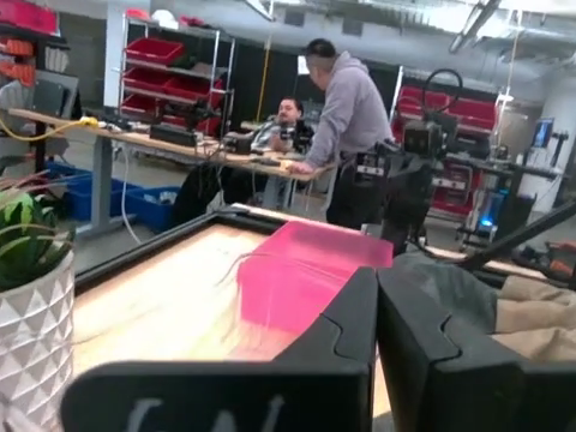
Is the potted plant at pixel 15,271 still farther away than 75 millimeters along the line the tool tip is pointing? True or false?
True.
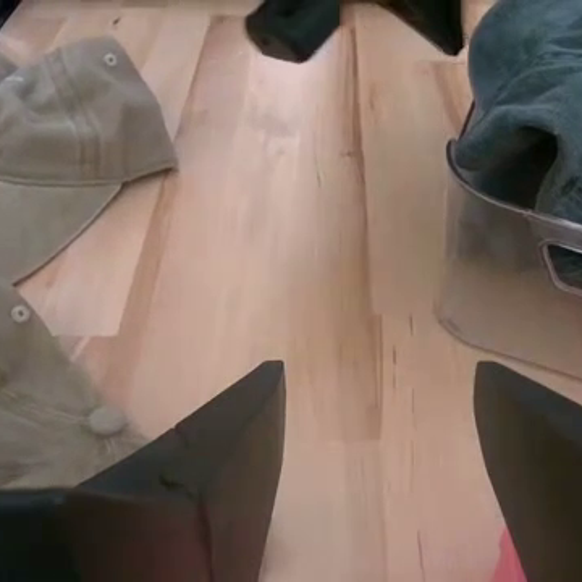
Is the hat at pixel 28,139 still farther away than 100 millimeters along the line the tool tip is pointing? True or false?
True.
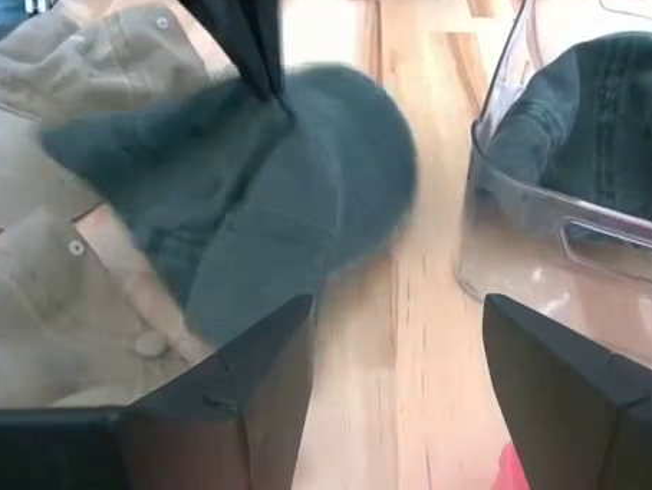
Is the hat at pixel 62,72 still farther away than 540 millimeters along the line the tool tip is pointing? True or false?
False.
